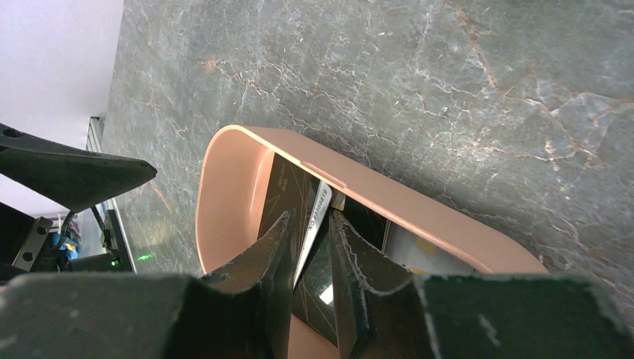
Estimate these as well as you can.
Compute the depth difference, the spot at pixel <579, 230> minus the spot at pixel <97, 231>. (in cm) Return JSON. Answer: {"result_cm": -43.6}
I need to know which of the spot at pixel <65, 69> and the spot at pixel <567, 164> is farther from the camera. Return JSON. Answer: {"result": "spot at pixel <65, 69>"}
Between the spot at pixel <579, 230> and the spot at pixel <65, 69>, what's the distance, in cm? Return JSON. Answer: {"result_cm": 68.4}
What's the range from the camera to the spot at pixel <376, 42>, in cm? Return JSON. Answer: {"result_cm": 15.4}
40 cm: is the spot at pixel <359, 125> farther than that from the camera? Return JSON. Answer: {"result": false}
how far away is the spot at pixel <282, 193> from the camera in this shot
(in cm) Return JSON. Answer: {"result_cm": 18.8}
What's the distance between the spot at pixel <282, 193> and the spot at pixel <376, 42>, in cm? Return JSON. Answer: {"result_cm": 9.4}
